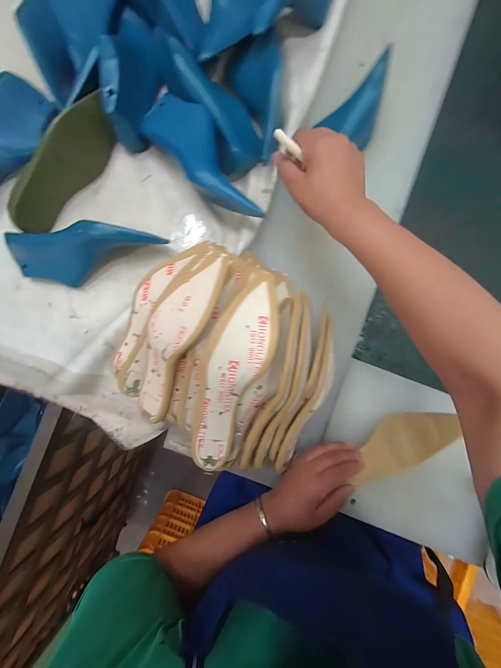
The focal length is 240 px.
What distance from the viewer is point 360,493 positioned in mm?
387

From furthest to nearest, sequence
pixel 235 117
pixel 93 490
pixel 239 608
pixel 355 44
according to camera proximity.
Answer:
pixel 93 490
pixel 355 44
pixel 235 117
pixel 239 608

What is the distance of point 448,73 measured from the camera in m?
0.419

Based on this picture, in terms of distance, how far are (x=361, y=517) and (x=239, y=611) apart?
26.8 cm

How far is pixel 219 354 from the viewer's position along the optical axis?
0.864 feet

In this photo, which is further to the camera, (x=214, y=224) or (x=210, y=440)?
(x=214, y=224)

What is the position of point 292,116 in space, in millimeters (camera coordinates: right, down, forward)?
(69, -358, 391)

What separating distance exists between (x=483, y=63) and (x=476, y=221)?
34.9cm

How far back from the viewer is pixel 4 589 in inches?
18.16

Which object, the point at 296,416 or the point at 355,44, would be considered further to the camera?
the point at 355,44

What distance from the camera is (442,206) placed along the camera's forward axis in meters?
0.471

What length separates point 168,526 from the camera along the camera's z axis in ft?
3.316

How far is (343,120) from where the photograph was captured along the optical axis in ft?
1.187

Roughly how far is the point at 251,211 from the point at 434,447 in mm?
441

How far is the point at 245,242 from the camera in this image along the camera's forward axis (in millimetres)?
390

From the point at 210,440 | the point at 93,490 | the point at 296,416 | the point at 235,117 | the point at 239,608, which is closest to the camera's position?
the point at 239,608

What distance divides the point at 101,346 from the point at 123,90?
386 millimetres

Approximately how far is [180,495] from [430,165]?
59.83 inches

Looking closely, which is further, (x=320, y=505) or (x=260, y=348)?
(x=320, y=505)

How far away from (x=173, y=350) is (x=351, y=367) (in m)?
0.289

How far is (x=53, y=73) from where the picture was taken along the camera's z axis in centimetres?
36.7

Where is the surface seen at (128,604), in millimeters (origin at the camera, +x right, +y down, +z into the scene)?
(-117, 260, 228)

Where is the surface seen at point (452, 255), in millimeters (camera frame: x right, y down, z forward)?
(415, -163, 489)
